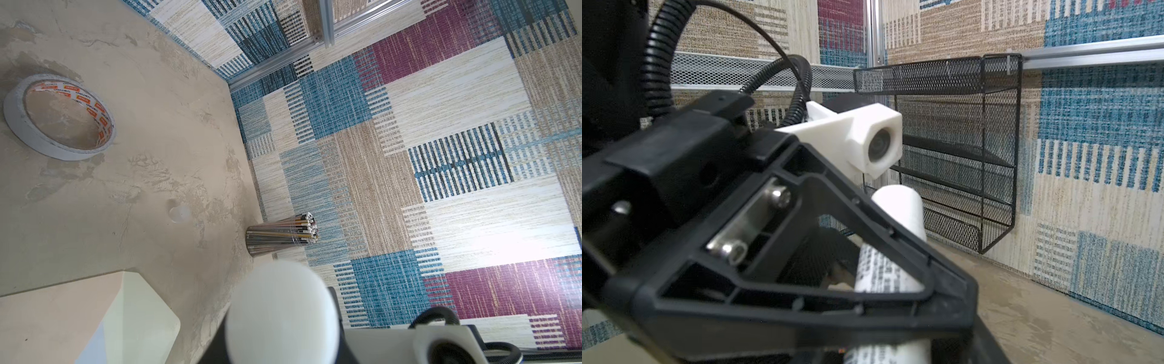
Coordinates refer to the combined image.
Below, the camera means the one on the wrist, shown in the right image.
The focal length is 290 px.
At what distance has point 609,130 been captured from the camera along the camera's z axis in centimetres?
12.8

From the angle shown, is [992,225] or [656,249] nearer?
[656,249]

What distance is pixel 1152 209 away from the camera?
0.401 metres

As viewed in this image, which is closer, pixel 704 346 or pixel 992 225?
pixel 704 346

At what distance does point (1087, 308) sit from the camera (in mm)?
451

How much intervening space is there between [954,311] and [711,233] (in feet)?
0.225

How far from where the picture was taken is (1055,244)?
0.517m

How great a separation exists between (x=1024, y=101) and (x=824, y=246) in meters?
0.518

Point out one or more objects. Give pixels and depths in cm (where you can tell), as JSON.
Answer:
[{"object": "white tube", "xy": [897, 210]}, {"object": "glue stick", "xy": [890, 268], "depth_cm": 9.4}]

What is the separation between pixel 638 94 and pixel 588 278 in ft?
0.277

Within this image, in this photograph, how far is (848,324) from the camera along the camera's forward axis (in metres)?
0.075

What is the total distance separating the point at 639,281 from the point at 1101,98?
560 millimetres

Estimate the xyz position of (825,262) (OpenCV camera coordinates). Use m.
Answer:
(-0.019, 0.031, 0.126)

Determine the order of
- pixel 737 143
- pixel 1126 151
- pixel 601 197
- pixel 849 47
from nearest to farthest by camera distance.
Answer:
pixel 601 197 → pixel 737 143 → pixel 1126 151 → pixel 849 47

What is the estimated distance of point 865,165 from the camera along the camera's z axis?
6.48 inches

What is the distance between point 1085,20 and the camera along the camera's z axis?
410mm

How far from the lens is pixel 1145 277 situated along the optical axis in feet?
1.380

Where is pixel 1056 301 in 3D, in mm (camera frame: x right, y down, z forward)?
(314, 188, 474)
